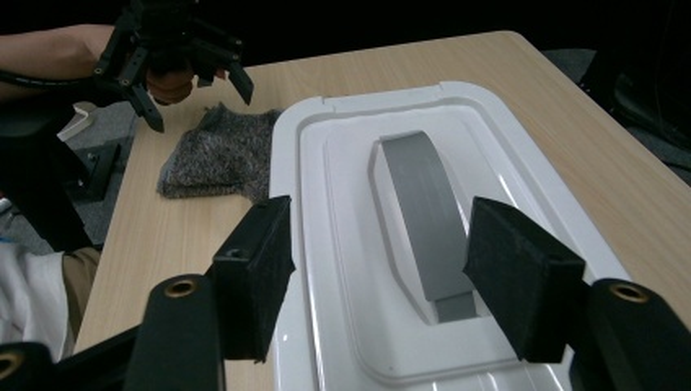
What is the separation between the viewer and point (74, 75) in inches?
15.37

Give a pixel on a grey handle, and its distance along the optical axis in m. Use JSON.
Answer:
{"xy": [427, 217], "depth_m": 0.158}

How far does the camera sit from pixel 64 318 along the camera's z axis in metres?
0.375

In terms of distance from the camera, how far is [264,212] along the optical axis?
89 millimetres

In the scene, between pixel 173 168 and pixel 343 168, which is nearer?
pixel 343 168

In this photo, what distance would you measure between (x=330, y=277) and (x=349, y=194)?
5.1 centimetres

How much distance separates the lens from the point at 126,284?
324 millimetres

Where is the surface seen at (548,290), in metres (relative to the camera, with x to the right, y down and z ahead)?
(0.040, 0.019, 0.070)

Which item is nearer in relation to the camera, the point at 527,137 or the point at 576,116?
the point at 527,137

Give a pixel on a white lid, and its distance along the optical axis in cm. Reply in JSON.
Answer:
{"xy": [351, 269], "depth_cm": 17.7}

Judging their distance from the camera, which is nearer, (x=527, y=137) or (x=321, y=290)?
(x=321, y=290)

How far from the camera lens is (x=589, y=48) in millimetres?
1458

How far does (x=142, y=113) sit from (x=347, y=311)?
0.266 m

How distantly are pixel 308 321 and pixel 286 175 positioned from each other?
0.091 meters

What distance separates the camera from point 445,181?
6.40 inches

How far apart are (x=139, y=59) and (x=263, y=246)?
0.334 meters

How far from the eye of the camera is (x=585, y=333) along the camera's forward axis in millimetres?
67

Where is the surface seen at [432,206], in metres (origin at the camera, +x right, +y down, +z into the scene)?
(0.039, 0.005, 0.159)

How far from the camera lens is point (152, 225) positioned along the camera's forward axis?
36.6 centimetres
